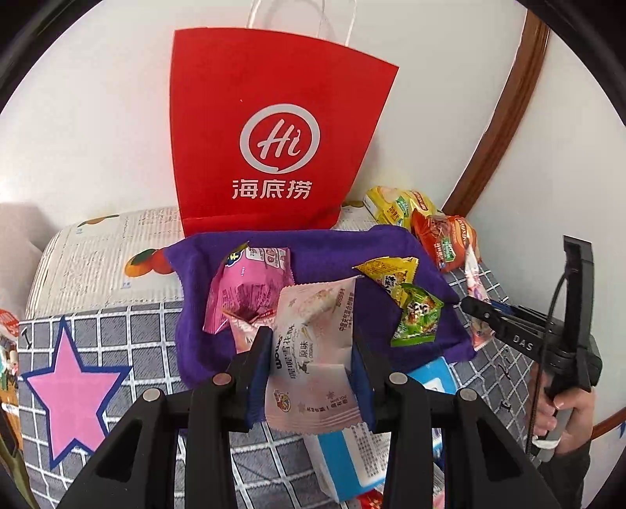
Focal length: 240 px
Q1. From where the camera sits, does the surface at column 360, row 321 lie nearer than the surface at column 265, row 433?
A1. No.

Q2. How far apart are the surface at column 213, row 250 and the surface at column 198, row 331 in real space, point to point in inches? No need to be exact. Don't use digits.
A2. Four inches.

Q3. Which is nearest the camera out of the surface at column 213, row 250 and the surface at column 198, row 331?
A3. The surface at column 198, row 331.

Q4. depth of the surface at column 169, row 279
Answer in inches. No need to be exact. Don't use digits.
A4. Ten inches.

Q5. Hey, which is nearer the camera, the surface at column 474, row 240 or the surface at column 236, row 202?
A5. The surface at column 236, row 202.

